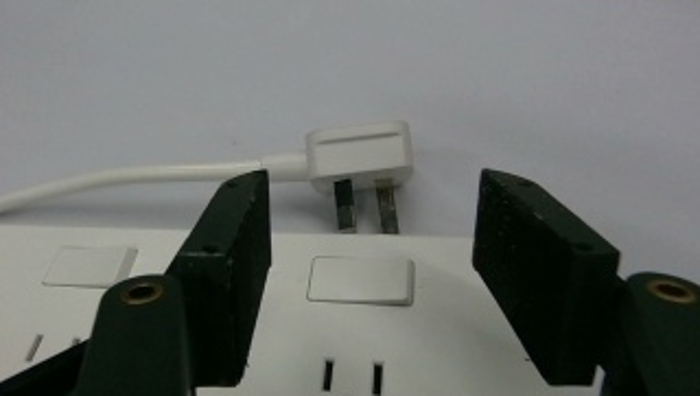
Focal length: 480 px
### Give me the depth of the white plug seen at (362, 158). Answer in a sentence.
It's about 6.1 inches away.

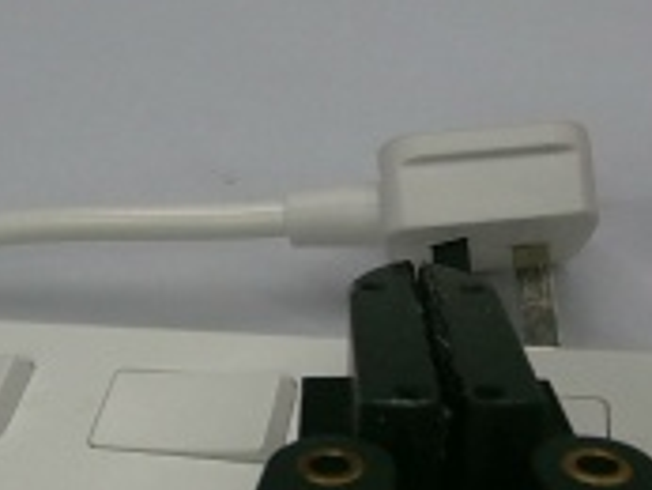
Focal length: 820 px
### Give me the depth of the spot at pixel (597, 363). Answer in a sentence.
It's about 4.5 inches away.

